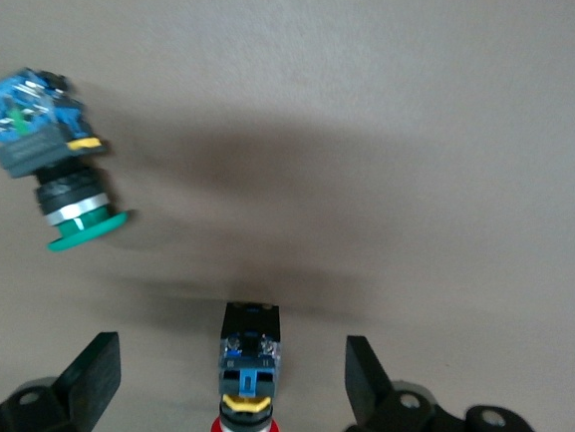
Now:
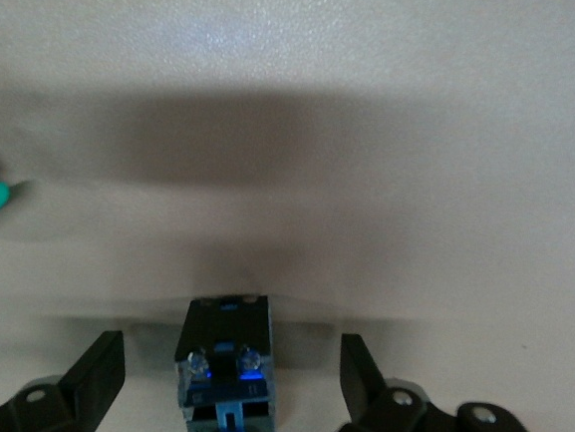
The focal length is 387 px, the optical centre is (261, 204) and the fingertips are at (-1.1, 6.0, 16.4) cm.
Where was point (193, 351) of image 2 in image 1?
[231, 334]
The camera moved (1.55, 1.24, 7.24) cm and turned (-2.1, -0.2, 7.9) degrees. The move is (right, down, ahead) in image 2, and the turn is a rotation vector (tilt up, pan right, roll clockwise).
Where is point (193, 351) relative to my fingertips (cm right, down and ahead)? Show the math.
In image 1: (231, 334)
Lens distortion: small
Without the rotation = (231, 334) rotated by (2.1, 0.2, -7.9) degrees = (250, 321)
Shift in x = 250 - 193 = 57 px
Pixels from centre = 250 - 261 = -11 px
Depth = (focal length × move right - pixels from centre × move ahead) / shift = (387 × 1.55 - (-11) × 7.24) / 57 = (599.85 - (-79.64)) / 57 = 679.49 / 57 = 11.9 cm
Right of the camera = (x - centre x) × depth / focal length = (193 - 261) × 11.9 / 387 = -2.1 cm
Down from the camera = (y - centre y) × depth / focal length = (351 - 204) × 11.9 / 387 = 4.5 cm
Offset = (right, down, depth) - fingertips = (-2.1, 4.5, 11.9) - (-1.1, 6.0, 16.4) = (-1.0, -1.5, -4.5) cm
Would closing now pinch that exact spot? no
